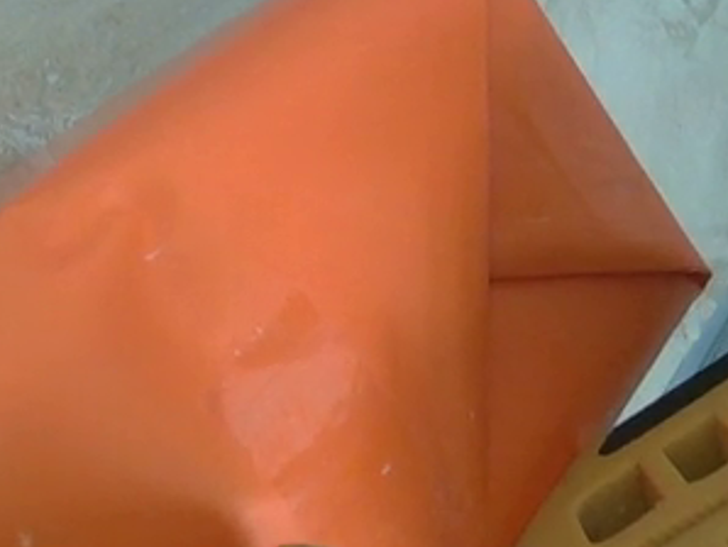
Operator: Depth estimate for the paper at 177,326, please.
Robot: 9.2 centimetres
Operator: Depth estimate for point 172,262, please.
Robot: 9.2 centimetres
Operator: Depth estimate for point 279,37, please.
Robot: 10.3 centimetres
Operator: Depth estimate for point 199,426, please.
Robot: 9.2 centimetres
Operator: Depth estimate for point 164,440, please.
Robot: 9.0 centimetres
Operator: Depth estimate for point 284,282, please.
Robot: 9.9 centimetres
